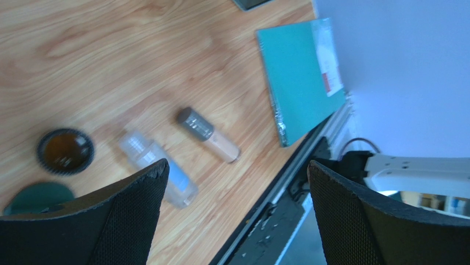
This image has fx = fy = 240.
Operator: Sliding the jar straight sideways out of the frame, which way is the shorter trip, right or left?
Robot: Left
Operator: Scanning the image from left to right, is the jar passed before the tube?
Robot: Yes
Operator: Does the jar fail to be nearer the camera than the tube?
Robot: No
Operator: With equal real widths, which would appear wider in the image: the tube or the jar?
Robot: The jar
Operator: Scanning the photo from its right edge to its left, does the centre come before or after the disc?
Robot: Before
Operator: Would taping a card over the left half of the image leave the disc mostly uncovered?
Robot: No
